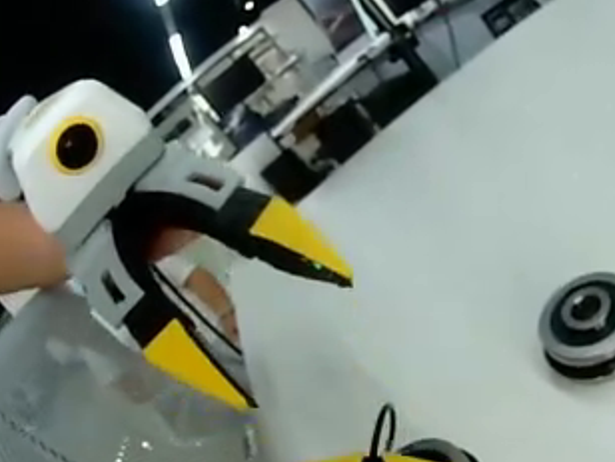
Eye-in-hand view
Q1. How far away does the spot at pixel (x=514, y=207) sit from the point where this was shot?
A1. Approx. 24.7 centimetres.

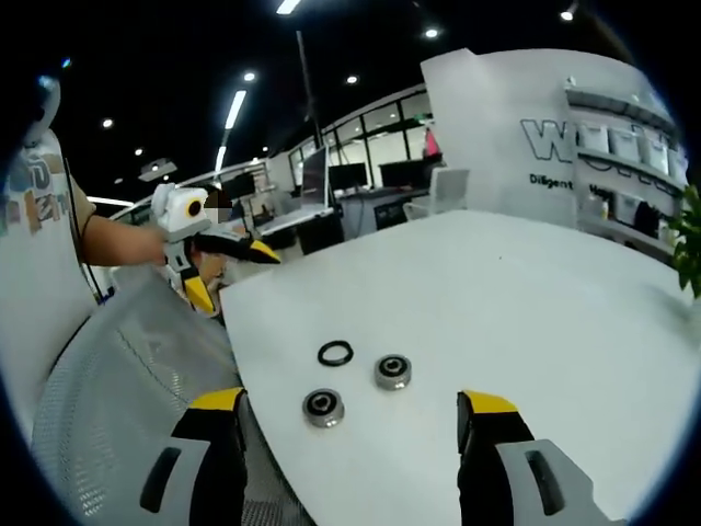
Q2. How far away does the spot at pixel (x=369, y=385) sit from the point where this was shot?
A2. Approx. 24.4 centimetres.

